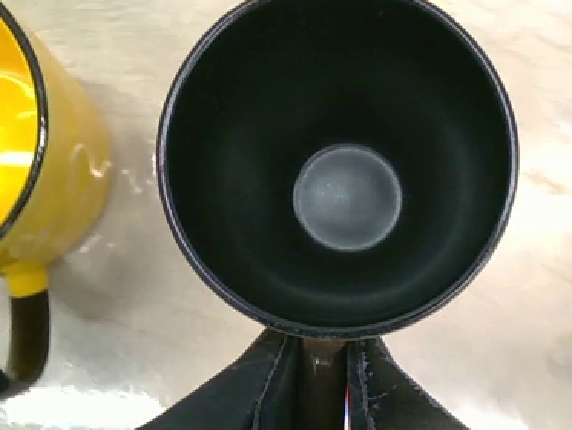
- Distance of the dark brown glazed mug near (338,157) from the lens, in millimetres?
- roughly 161 mm
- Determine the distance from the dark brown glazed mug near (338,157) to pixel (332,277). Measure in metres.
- roughly 0.04 m
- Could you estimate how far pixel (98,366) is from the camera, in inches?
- roughly 9 in
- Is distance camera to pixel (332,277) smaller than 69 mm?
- no
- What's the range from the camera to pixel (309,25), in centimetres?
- roughly 12 cm
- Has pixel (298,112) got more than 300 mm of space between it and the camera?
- no
